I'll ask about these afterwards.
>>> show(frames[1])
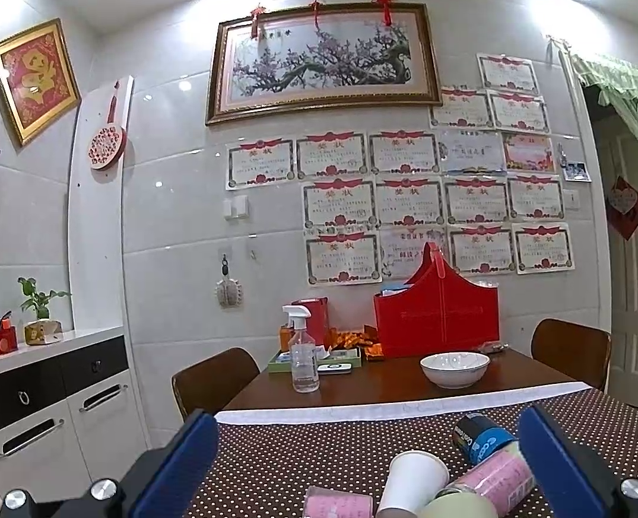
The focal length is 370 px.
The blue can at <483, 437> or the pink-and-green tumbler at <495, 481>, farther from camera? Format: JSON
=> {"result": "blue can"}
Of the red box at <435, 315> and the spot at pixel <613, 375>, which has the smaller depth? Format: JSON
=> {"result": "red box at <435, 315>"}
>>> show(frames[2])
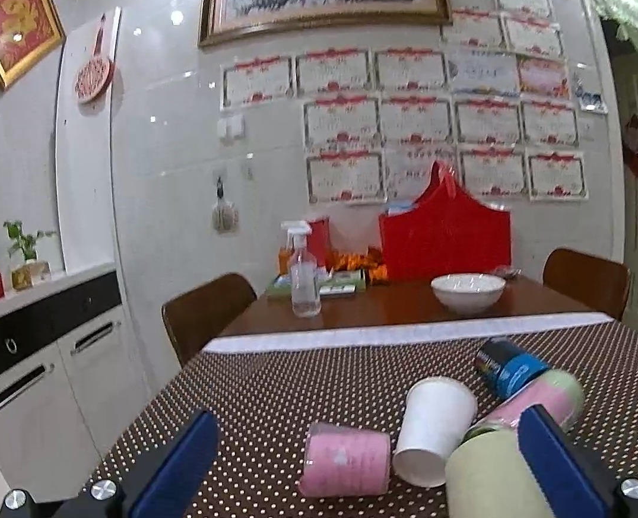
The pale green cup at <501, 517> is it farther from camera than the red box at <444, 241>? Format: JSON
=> {"result": false}
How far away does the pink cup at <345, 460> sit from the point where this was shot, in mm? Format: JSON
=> {"result_mm": 257}
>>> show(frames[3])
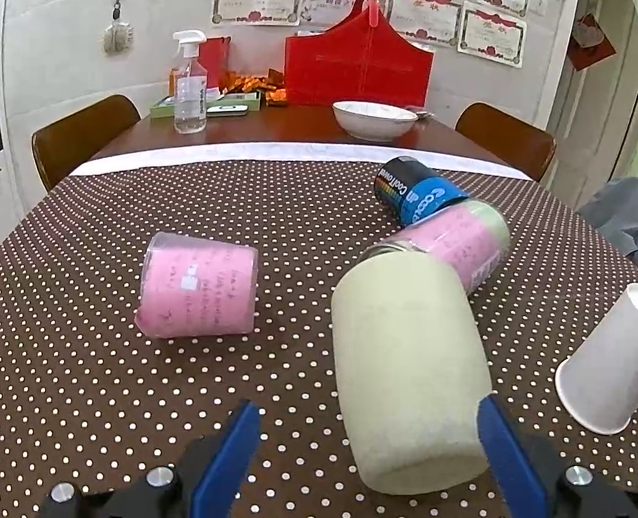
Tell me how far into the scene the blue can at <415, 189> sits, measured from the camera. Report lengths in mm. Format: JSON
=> {"result_mm": 334}
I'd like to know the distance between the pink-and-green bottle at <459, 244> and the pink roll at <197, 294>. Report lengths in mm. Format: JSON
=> {"result_mm": 170}
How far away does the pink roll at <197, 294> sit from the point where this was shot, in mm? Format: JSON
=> {"result_mm": 204}
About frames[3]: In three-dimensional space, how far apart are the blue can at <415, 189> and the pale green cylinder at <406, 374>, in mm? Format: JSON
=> {"result_mm": 233}
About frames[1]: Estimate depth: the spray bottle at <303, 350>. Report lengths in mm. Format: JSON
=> {"result_mm": 895}
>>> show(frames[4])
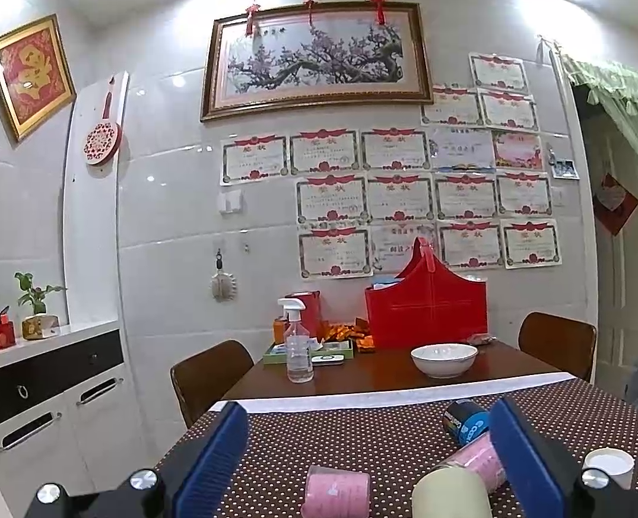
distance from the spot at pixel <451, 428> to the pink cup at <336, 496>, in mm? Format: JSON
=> {"result_mm": 233}
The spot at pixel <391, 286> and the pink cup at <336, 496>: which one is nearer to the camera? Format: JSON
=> {"result": "pink cup at <336, 496>"}
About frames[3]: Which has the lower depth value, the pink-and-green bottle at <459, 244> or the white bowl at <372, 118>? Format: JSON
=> {"result": "pink-and-green bottle"}
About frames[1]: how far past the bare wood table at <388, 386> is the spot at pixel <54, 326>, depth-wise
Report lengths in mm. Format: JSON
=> {"result_mm": 189}
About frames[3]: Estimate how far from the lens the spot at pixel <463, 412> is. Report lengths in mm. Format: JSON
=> {"result_mm": 124}
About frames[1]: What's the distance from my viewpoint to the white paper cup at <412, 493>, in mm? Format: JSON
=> {"result_mm": 310}
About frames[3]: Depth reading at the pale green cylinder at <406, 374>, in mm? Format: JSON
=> {"result_mm": 137}
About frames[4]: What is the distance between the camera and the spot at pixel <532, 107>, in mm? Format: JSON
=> {"result_mm": 1374}
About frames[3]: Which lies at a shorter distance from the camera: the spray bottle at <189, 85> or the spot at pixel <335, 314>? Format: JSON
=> {"result": "spot at pixel <335, 314>"}
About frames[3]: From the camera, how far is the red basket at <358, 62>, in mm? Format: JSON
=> {"result_mm": 919}
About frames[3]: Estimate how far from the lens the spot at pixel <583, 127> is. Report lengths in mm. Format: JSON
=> {"result_mm": 1716}
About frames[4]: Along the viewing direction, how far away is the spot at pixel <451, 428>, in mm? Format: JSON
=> {"result_mm": 471}
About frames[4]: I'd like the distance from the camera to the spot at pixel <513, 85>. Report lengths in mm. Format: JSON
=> {"result_mm": 1383}
